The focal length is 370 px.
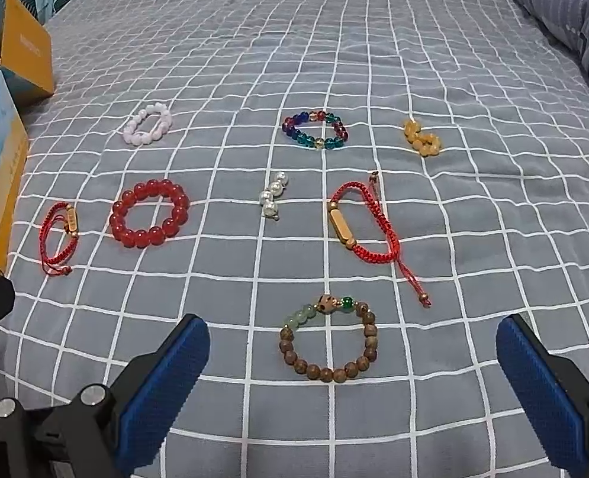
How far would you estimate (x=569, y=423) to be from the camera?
5.4 centimetres

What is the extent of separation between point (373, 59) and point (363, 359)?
0.456 meters

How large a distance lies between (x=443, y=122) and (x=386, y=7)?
0.493 metres

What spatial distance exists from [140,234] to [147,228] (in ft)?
0.036

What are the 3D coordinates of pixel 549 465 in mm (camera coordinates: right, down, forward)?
(146, 144, 149)

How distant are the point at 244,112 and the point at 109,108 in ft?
0.673

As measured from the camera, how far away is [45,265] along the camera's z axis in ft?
0.910

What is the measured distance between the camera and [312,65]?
481mm

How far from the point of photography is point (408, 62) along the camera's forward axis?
1.606 feet

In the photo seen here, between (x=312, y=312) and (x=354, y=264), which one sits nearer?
(x=312, y=312)

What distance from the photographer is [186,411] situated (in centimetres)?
19.9

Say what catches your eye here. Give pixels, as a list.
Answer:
- white bead bracelet (147,125)
- big red bead bracelet (149,213)
- red cord bracelet (58,238)

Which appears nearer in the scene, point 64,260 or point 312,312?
point 312,312

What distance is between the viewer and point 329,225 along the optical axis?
11.16 inches

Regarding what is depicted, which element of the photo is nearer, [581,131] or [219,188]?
[219,188]

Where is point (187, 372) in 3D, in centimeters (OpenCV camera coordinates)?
(-3.3, 3.9, 9.9)

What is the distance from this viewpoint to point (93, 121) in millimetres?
412

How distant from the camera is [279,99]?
16.21 inches
